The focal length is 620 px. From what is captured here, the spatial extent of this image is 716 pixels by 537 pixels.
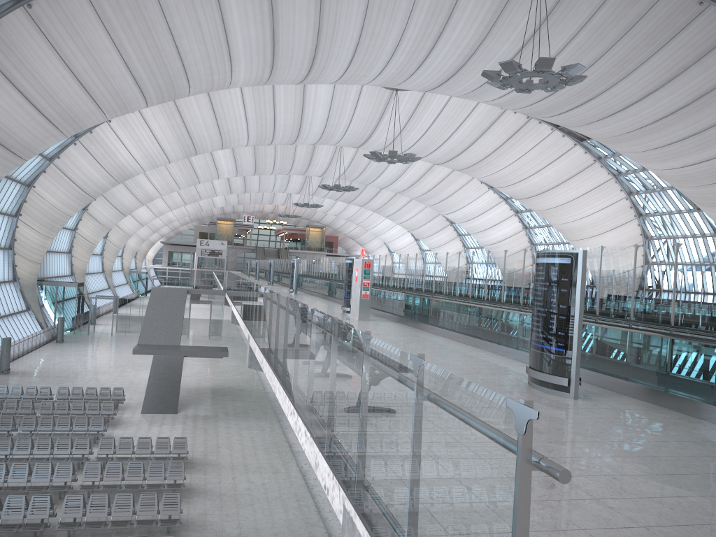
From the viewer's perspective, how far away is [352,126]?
4718 centimetres

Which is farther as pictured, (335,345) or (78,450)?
(78,450)

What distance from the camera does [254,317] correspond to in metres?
12.3

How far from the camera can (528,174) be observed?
51.1 m

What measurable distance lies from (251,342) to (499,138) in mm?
39169

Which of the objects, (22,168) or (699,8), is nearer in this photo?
(699,8)

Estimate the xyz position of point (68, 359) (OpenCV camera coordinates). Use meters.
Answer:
(-17.57, 5.49, 37.58)

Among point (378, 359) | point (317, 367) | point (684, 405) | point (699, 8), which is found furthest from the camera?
point (699, 8)

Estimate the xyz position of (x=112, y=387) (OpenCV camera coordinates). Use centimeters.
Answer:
(-1201, 581, 3039)

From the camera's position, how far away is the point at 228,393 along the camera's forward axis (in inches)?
1207

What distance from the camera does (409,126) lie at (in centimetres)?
4731

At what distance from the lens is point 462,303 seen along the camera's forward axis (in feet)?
46.0

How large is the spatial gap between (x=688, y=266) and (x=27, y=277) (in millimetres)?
45177

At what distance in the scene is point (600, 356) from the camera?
9080 mm

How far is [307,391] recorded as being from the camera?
567cm

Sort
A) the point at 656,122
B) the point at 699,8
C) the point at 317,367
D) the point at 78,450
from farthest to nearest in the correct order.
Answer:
the point at 656,122 → the point at 699,8 → the point at 78,450 → the point at 317,367

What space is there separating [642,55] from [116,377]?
30.9 metres

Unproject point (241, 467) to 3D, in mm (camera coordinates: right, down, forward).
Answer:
(-3679, 6287, 19596)

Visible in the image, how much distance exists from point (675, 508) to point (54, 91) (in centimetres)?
2756

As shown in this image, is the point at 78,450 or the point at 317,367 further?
the point at 78,450

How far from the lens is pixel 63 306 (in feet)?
160

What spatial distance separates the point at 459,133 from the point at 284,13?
79.3 ft

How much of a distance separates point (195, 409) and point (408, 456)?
1009 inches
